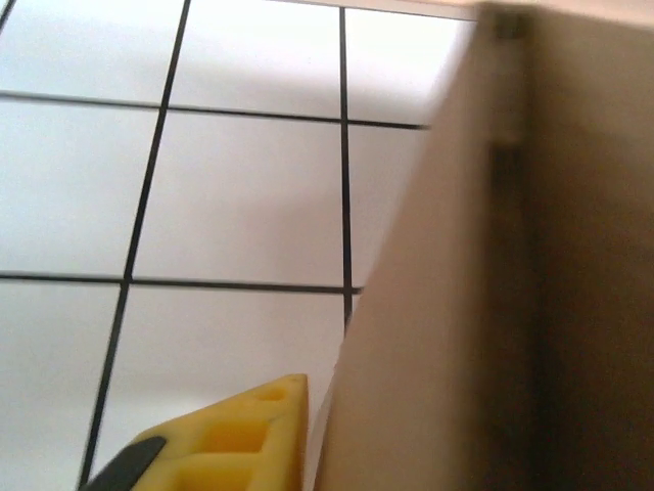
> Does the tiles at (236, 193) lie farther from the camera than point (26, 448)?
yep
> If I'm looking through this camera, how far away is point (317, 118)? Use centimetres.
about 22.9 centimetres
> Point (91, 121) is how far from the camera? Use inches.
about 8.3 inches
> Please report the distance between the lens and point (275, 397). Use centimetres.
about 7.9 centimetres
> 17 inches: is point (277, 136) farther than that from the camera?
nope
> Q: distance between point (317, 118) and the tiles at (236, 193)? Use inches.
about 2.6 inches
